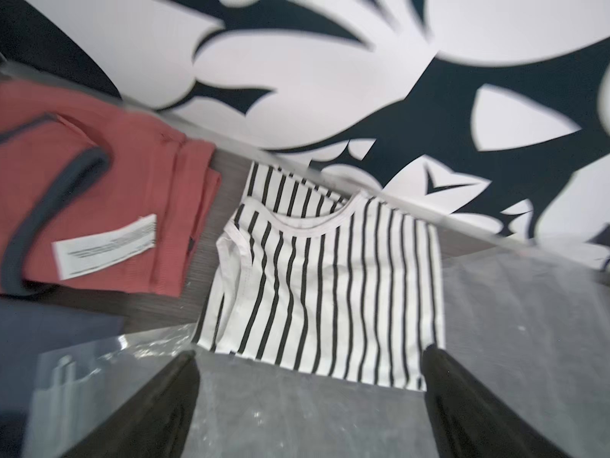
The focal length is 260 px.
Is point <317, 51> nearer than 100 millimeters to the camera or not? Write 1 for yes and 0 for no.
0
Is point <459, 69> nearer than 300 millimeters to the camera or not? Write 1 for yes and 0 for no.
1
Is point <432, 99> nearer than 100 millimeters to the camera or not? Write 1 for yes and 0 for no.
0
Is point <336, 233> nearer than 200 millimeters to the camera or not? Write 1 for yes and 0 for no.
0
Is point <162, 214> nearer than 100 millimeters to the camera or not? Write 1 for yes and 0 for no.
0
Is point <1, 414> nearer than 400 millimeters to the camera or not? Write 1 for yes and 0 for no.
1
